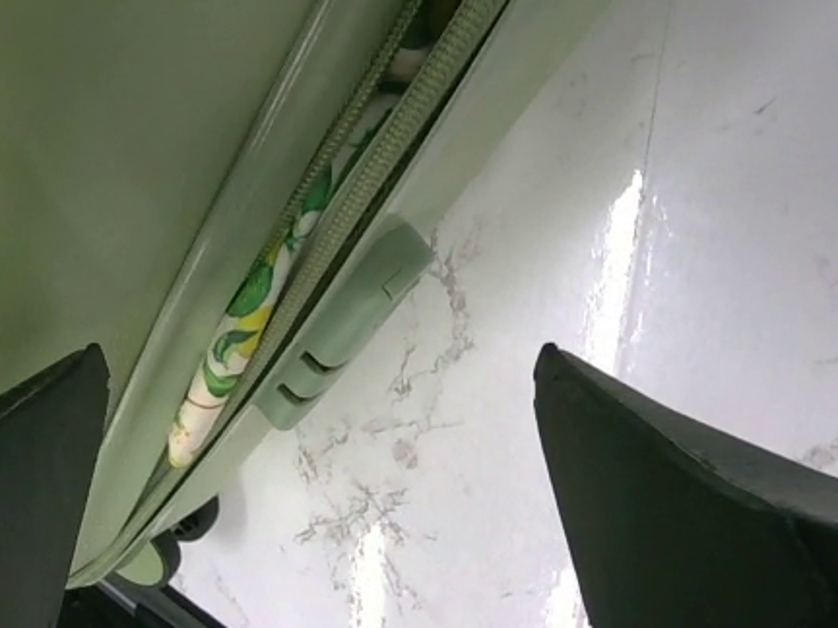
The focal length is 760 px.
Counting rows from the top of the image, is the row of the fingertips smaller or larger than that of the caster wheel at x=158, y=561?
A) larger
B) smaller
B) smaller
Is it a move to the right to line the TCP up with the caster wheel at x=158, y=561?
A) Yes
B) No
B) No
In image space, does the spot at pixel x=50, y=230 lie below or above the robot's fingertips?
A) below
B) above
B) above
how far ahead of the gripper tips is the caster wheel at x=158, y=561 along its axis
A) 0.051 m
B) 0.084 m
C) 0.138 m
A) 0.051 m
